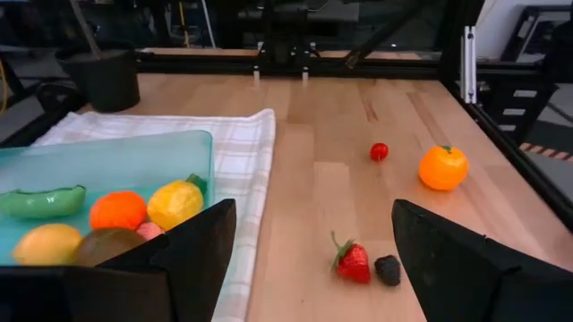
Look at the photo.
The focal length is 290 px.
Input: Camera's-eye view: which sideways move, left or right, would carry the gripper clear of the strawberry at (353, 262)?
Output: left
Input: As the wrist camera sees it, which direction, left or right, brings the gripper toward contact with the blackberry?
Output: right
